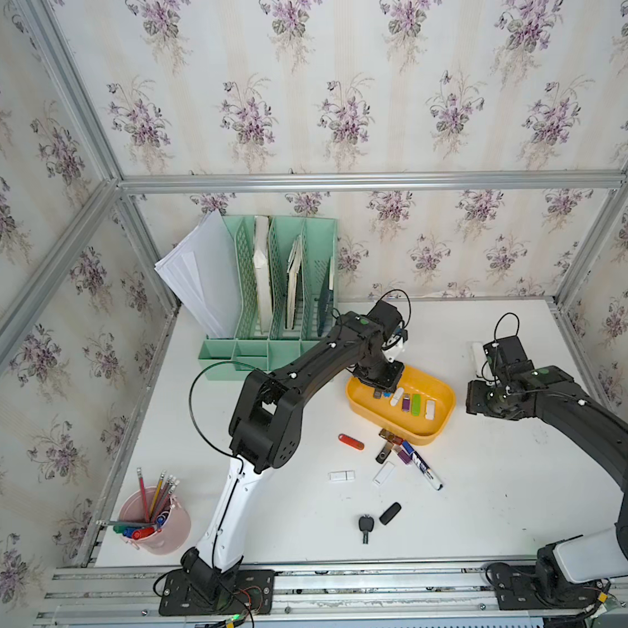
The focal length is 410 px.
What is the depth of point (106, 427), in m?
0.945
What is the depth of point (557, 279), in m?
1.236
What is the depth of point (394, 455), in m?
0.919
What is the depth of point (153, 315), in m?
1.169
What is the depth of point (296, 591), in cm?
75.8
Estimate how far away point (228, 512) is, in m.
0.618
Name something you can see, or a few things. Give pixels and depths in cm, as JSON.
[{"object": "brown usb drive", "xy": [388, 435], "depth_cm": 94.5}, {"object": "white paper stack", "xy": [201, 269], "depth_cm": 96.5}, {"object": "pink pen cup", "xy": [158, 523], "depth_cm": 71.5}, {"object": "black oval usb drive", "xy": [390, 512], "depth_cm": 84.1}, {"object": "white book in organizer", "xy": [265, 303], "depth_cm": 104.4}, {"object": "beige notebook in organizer", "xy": [294, 259], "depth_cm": 102.7}]
